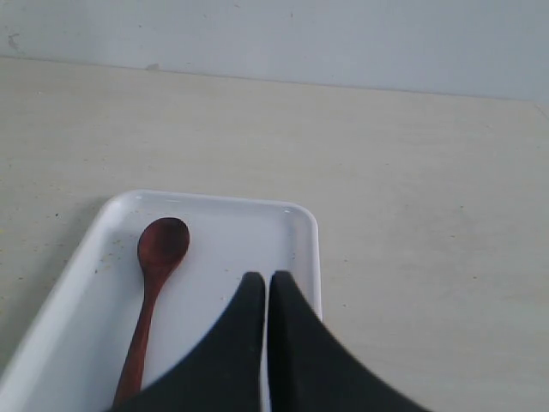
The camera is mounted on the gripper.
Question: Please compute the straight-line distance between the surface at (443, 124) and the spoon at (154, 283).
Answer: About 47.9 centimetres.

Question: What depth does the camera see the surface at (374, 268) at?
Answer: The depth is 37.6 centimetres.

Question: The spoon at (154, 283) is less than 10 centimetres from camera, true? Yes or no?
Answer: No

